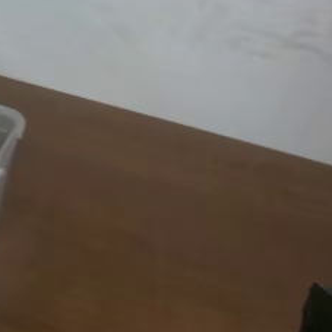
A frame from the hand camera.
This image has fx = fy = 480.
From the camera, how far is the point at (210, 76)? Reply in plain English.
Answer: 62.5 centimetres.
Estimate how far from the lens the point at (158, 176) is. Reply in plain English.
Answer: It's 50.8 centimetres away.
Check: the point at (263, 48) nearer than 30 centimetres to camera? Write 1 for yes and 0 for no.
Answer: 0
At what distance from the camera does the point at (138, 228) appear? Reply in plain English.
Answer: It's about 41.6 centimetres away.
